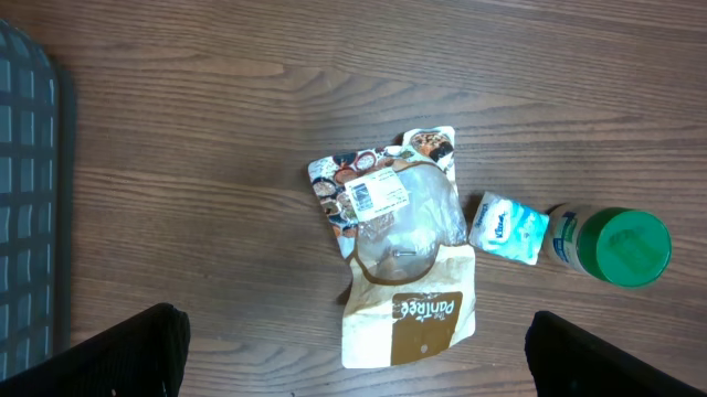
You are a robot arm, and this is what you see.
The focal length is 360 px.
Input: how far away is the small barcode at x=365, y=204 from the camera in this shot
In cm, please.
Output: ~31.6 cm
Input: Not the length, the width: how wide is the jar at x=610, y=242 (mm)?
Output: ~61 mm
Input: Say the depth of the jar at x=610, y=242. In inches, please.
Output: ~11.5 in
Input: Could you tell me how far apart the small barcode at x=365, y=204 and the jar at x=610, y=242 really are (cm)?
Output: ~20.5 cm
